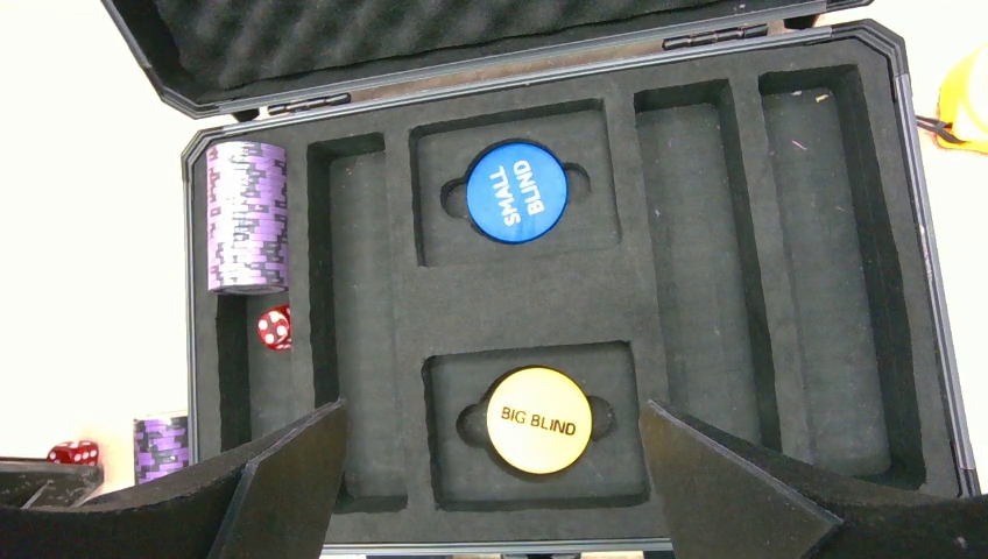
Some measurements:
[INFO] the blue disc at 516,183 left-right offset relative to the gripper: 0.4 inches to the right
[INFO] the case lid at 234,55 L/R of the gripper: left
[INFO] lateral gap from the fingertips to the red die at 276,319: 4.2 inches to the left
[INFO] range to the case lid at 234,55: 9.7 inches
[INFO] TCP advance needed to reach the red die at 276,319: 3.5 inches
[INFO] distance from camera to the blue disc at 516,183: 9.6 inches
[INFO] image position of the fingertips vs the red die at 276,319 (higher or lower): lower
